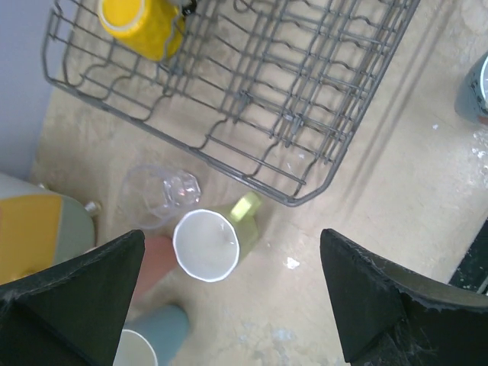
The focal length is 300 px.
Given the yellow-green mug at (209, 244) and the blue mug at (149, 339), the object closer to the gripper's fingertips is the yellow-green mug.
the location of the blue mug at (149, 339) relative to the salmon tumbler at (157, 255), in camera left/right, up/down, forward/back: 0 inches left, 4 inches down and 1 inch back
